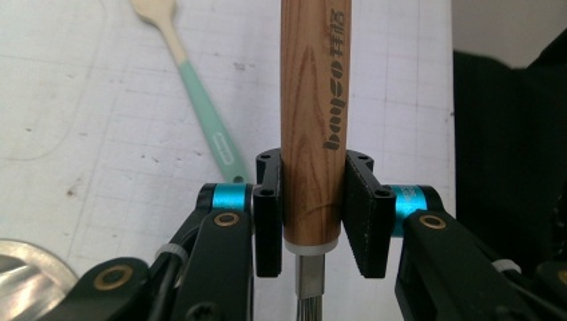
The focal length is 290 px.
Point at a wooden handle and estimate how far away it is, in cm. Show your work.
Location: (316, 19)
Opposite edges: (281, 126), (345, 128)
Span in the image = sqrt((345 - 281)^2 + (128 - 126)^2) = 64 px
Real span: about 1.9 cm
Depth = focal length * real span / span in the image = 290 * 1.9 / 64 = 8.6 cm
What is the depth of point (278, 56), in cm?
22.2
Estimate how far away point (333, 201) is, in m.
0.09
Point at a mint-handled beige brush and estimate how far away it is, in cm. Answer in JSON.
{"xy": [230, 163], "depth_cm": 19.4}
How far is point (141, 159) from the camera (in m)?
0.20
